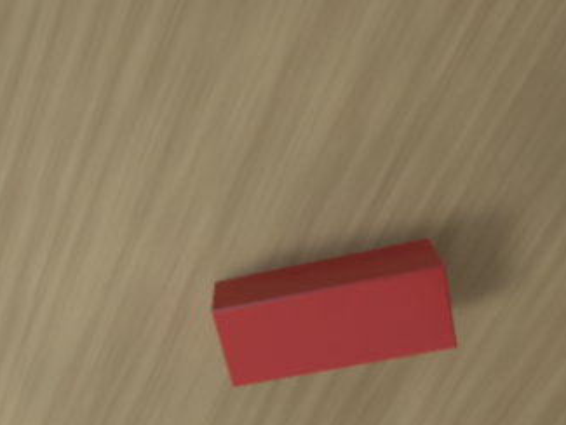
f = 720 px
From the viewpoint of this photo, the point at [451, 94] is 0.177 m away.
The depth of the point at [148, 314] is 0.194 m.
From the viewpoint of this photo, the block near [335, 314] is 0.176 m away.
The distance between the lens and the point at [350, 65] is 0.174 m.
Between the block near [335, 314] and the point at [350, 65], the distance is 0.059 m.
